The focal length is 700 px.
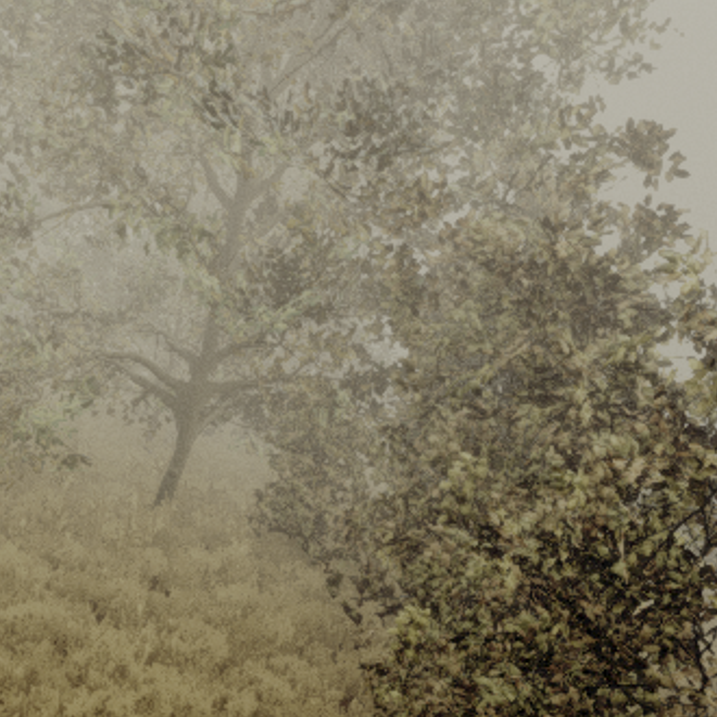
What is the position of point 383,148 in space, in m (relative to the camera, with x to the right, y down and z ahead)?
(0.15, -1.82, 6.72)

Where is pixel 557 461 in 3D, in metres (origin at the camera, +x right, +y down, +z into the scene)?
(1.45, 0.83, 5.58)

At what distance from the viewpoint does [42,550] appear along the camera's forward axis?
8.03 meters

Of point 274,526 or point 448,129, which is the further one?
point 274,526

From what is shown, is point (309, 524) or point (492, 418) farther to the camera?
point (309, 524)

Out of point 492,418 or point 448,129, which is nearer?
point 492,418

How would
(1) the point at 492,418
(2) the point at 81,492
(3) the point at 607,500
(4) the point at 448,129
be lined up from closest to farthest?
(3) the point at 607,500 < (1) the point at 492,418 < (4) the point at 448,129 < (2) the point at 81,492

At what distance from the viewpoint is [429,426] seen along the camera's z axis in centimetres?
857

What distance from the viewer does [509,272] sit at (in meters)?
7.04

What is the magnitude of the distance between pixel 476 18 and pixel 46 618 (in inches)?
329

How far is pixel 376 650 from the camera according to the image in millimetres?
7881

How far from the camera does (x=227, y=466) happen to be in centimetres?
1564

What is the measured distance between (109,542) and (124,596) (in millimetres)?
1740

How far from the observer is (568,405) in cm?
632

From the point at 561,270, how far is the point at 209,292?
395 cm

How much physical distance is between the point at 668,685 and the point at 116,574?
6309 mm

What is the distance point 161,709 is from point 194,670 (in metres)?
1.18

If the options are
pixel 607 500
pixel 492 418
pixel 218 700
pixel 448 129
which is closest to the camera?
pixel 607 500

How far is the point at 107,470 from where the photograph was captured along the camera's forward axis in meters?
12.2

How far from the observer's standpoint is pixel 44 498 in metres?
9.18

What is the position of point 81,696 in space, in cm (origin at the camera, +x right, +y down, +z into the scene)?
(-221, 272, 497)

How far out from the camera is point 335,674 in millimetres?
7354

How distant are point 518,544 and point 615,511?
2.29 feet
